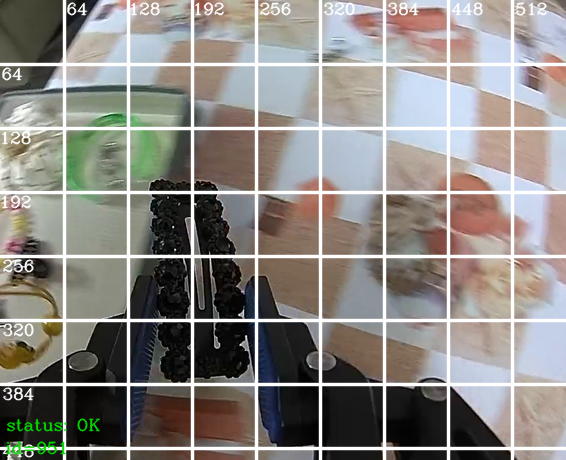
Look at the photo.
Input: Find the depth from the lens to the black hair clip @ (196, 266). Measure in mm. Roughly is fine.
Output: 126 millimetres
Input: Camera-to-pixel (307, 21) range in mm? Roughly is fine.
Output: 300 millimetres
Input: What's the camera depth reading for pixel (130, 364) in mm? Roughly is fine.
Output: 76 millimetres
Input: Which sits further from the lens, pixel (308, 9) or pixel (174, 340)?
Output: pixel (308, 9)
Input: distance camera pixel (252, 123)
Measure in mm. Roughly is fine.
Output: 282 millimetres
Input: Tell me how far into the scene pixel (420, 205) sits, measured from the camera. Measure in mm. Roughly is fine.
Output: 249 millimetres
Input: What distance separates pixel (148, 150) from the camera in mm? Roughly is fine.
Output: 272 millimetres
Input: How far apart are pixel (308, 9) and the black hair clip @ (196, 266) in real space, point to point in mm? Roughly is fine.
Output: 277 millimetres
